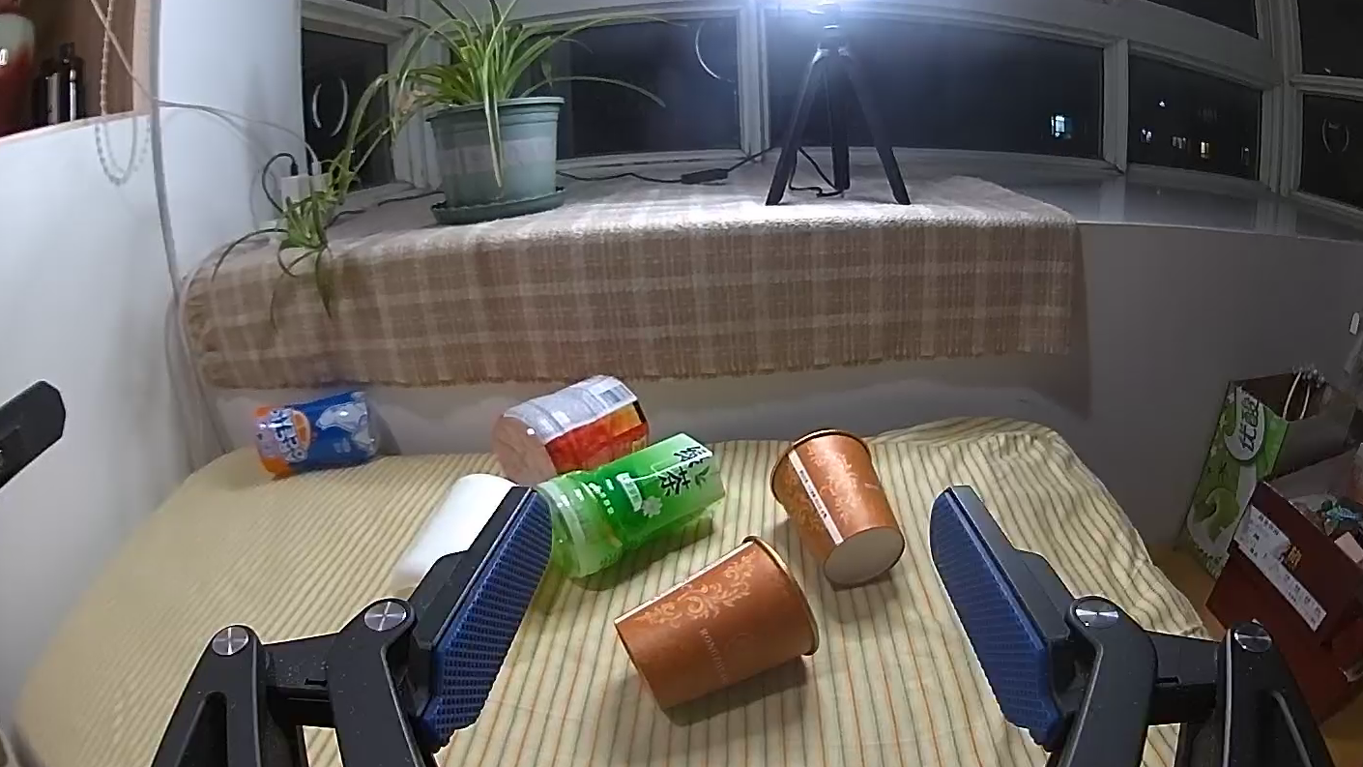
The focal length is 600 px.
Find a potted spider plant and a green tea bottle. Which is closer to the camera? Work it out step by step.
Potted spider plant: at (492, 104), depth ≈ 47.0 cm
Green tea bottle: at (648, 493), depth ≈ 36.1 cm
Comparison: 36.1 < 47.0
Closer to the camera: green tea bottle
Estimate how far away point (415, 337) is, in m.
0.47
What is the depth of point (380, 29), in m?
0.87
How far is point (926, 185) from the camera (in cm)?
61.5
